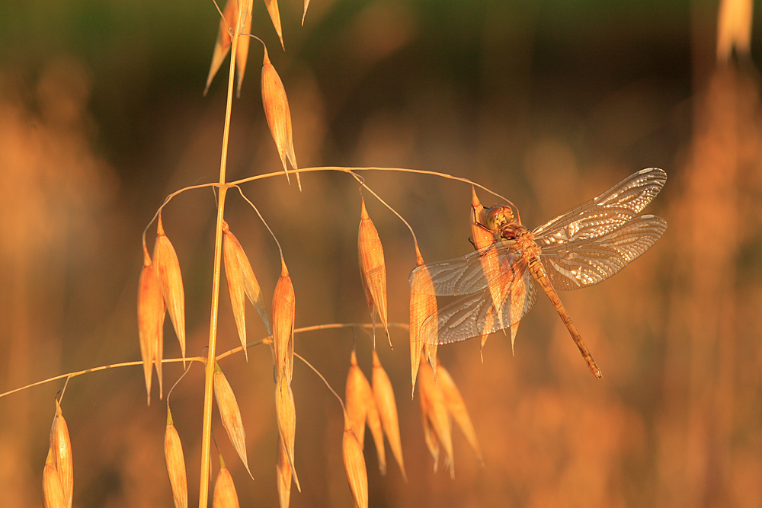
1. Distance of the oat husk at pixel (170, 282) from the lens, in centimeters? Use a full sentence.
The oat husk at pixel (170, 282) lies at roughly 8.2cm from the camera.
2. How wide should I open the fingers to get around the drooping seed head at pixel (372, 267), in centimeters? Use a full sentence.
The span of the drooping seed head at pixel (372, 267) from edge to edge is 0.4cm.
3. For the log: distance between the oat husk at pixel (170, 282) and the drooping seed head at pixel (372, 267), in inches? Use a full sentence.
The distance of the oat husk at pixel (170, 282) from the drooping seed head at pixel (372, 267) is about 1.2in.
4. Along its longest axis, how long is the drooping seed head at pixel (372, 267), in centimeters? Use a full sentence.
The estimated length of the drooping seed head at pixel (372, 267) is 2.4cm.
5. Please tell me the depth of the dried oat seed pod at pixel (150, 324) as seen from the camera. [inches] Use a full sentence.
The dried oat seed pod at pixel (150, 324) sits 3.1in from the camera.
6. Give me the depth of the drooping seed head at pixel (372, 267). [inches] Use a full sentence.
In this image, the depth of the drooping seed head at pixel (372, 267) is roughly 3.5in.
